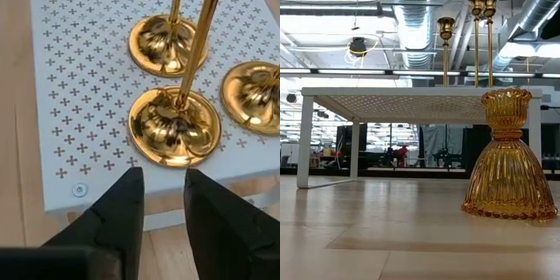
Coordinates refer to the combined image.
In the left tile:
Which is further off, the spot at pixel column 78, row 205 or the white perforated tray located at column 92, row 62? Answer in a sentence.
Between the spot at pixel column 78, row 205 and the white perforated tray located at column 92, row 62, the more distant from the lens is the white perforated tray located at column 92, row 62.
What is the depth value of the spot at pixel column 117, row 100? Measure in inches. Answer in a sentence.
The estimated depth of the spot at pixel column 117, row 100 from the camera is 9.6 inches.
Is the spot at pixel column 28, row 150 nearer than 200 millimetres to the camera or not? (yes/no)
No.
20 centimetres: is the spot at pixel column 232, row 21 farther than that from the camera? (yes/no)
Yes.
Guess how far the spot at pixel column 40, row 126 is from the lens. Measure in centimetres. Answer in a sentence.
The z-distance from the camera to the spot at pixel column 40, row 126 is 23.0 centimetres.
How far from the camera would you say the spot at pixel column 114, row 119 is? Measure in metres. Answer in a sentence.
The spot at pixel column 114, row 119 has a depth from the camera of 0.237 metres.
